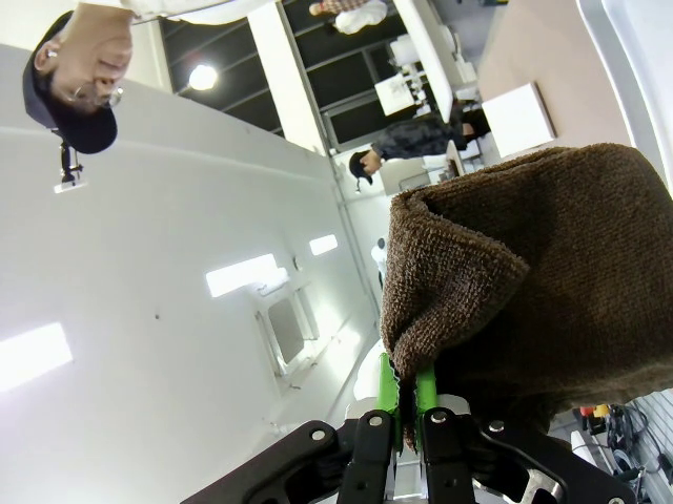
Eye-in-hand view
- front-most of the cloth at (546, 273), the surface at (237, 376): cloth at (546, 273)
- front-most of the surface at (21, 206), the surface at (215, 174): surface at (21, 206)
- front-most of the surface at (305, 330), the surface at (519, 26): surface at (519, 26)
